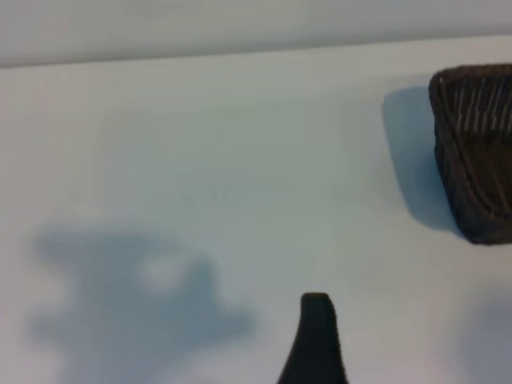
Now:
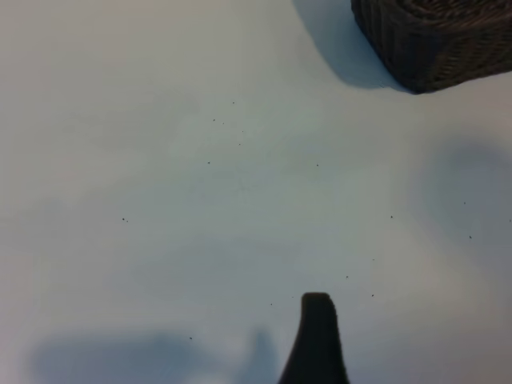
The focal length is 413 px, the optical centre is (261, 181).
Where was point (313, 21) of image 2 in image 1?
[398, 149]
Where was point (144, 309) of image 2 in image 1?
out of view
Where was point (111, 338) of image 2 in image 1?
out of view
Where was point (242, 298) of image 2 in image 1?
out of view
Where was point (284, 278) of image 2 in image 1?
out of view
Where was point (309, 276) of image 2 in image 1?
out of view
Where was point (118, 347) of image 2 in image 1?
out of view
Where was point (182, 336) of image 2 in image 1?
out of view
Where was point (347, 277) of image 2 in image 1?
out of view
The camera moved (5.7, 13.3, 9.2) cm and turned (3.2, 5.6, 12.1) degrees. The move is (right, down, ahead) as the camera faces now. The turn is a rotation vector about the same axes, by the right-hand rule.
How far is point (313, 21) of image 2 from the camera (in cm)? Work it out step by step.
Same point in image 1: (398, 149)
Lens distortion: small
Corrected for the turn = (398, 149) rotated by (-3.2, -5.6, -12.1) degrees = (347, 150)
Shift in y = 150 - 21 = 129 px
Pixels from centre = 150 - 181 = -31 px
Depth = (focal length * move down - pixels from centre * move ahead) / shift = (413 * 13.3 - (-31) * 9.2) / 129 = (5492.9 - (-285.2)) / 129 = 5778.1 / 129 = 44.8 cm
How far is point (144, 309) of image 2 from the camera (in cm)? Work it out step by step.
Same point in image 1: out of view, so can't triangulate
Depth by eye ≈ 30.6 cm
